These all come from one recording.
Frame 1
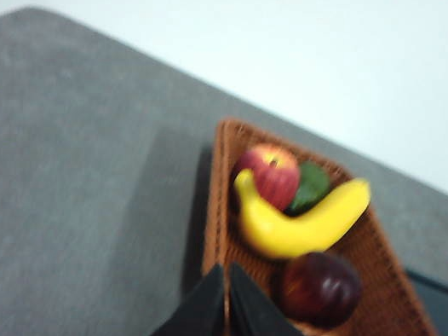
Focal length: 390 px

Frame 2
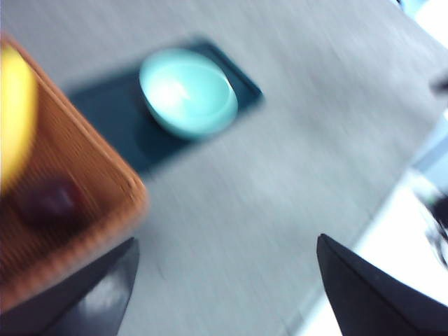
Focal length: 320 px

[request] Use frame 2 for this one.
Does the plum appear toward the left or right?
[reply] left
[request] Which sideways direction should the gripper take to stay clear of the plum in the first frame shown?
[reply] left
